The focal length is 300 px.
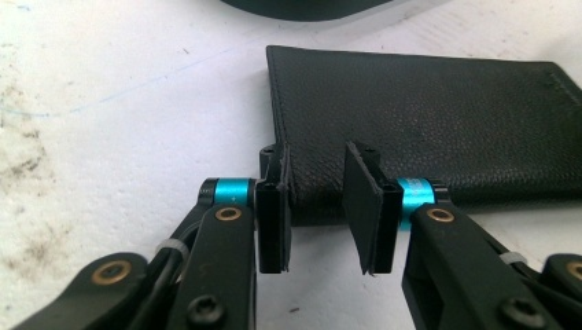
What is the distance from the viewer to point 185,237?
2.81 inches

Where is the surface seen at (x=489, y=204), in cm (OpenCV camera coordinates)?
(8.4, 1.7, 12.6)

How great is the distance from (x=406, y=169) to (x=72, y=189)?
13.5cm

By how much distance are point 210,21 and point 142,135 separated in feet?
0.323

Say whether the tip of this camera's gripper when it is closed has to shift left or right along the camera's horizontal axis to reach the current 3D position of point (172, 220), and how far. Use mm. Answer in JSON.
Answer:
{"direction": "left", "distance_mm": 56}

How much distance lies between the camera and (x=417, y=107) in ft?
0.508

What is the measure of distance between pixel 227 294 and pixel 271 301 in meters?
0.062

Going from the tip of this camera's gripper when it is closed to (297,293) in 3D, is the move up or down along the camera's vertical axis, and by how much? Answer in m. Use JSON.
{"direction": "down", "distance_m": 0.039}

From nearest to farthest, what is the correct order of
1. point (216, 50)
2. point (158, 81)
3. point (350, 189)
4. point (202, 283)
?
point (202, 283) < point (350, 189) < point (158, 81) < point (216, 50)

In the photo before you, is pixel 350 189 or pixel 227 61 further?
pixel 227 61

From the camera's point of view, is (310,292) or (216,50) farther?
(216,50)

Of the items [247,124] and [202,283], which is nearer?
[202,283]

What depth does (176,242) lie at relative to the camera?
0.069 metres

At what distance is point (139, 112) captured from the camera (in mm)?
143

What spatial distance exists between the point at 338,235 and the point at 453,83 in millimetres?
124

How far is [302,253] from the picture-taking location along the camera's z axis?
11.6 centimetres

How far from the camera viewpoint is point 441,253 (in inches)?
2.36

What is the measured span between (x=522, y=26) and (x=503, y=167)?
197 mm

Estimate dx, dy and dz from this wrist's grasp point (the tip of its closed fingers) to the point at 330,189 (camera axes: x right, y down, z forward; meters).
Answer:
(0.004, 0.001, -0.006)

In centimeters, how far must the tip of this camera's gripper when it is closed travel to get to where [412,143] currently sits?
5.3

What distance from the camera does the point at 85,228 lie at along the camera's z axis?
110mm

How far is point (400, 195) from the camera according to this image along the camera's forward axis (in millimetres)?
75

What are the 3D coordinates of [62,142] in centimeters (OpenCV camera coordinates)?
(-9.9, -1.0, 12.8)

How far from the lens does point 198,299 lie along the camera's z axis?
4.8 cm

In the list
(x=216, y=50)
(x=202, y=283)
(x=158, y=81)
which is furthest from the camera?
(x=216, y=50)

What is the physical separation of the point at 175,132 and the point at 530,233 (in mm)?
170

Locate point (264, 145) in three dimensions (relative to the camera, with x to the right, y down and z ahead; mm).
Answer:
(-13, -9, 140)
